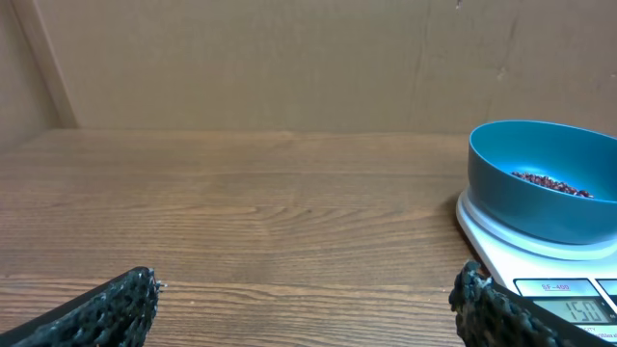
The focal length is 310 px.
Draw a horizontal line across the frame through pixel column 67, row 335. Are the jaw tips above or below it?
above
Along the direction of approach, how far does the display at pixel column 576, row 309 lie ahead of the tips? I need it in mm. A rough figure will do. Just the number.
109
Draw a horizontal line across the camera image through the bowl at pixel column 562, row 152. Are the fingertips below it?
yes
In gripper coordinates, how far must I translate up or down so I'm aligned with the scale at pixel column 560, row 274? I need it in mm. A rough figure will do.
down: 131
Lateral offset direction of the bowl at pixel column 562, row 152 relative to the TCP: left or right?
right
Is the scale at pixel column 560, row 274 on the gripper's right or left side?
right
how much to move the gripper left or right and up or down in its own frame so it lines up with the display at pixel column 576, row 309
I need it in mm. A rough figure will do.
right: 219 / down: 139
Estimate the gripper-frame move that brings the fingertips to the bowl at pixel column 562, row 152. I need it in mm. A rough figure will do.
right: 300 / down: 67 / forward: 272
